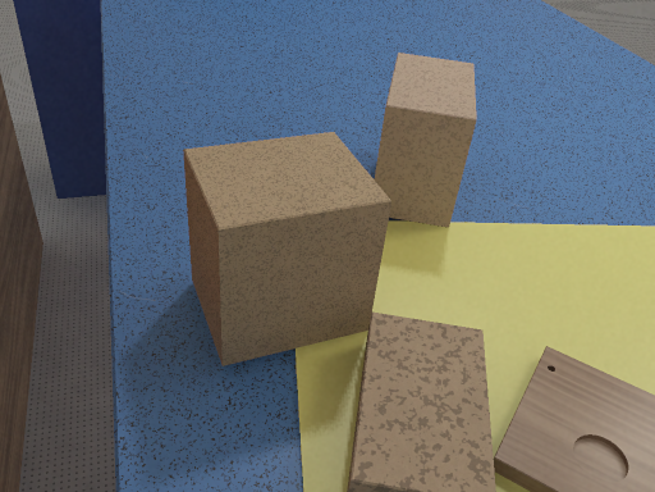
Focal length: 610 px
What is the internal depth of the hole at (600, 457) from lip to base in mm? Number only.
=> 3
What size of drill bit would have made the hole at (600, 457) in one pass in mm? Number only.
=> 27
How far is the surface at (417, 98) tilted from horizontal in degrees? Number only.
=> 0
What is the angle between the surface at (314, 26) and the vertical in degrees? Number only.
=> 90
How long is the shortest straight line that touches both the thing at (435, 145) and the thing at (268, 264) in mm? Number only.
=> 65
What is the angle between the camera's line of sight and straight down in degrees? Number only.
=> 52
